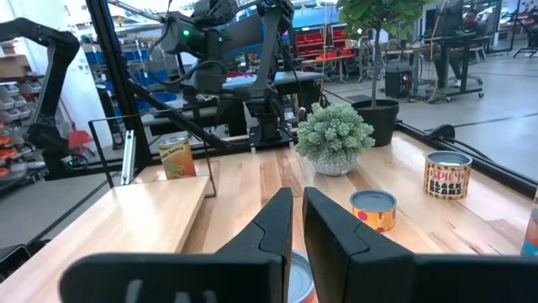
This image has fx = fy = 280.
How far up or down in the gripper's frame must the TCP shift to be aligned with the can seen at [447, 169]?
11.4 cm down

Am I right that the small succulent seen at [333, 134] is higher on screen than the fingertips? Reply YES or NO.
YES

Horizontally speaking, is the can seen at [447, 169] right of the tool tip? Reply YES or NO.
YES

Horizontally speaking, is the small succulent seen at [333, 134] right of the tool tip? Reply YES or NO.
YES

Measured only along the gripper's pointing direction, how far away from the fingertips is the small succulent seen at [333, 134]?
36.8 cm

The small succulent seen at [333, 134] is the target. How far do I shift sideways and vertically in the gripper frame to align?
9.7 cm right, 8.4 cm down

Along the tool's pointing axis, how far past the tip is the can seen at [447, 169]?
28.4 cm

